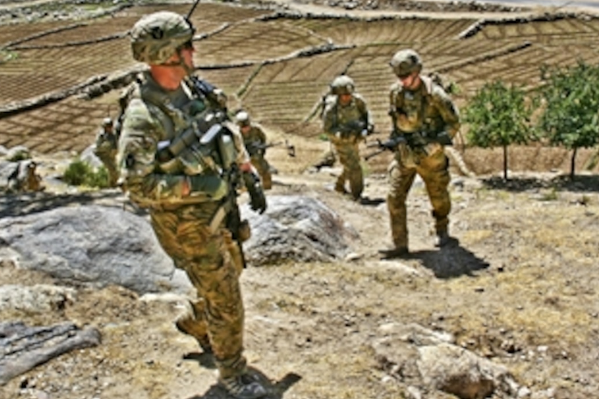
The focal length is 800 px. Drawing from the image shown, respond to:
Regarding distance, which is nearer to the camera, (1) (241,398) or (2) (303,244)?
(1) (241,398)

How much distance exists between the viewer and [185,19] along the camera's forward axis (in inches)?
193

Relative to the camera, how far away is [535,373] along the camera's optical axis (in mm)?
6163

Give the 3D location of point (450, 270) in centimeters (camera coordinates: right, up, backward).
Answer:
(163, -76, -860)

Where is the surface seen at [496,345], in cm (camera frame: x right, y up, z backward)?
(162, -120, -657)

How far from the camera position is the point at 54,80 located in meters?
31.1

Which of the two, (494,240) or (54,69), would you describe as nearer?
(494,240)

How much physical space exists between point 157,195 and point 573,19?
101 ft

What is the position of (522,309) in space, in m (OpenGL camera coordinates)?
(2.01, -0.99, -7.19)

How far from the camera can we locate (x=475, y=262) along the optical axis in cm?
877

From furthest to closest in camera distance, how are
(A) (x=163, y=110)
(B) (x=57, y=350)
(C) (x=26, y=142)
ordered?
(C) (x=26, y=142), (B) (x=57, y=350), (A) (x=163, y=110)

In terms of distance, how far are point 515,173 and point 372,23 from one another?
2168 centimetres

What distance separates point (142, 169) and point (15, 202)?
7252mm

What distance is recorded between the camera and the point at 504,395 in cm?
589

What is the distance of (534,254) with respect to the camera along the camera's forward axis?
8729mm

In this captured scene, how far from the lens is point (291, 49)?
32.5m

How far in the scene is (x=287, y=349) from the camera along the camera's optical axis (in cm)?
610

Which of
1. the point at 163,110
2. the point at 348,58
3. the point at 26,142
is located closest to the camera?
the point at 163,110

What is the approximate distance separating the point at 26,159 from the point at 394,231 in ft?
40.5

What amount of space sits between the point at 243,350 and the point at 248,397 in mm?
523

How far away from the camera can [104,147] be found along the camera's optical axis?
15145 mm

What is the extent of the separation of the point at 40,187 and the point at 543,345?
11.1m

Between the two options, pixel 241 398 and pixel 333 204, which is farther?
pixel 333 204
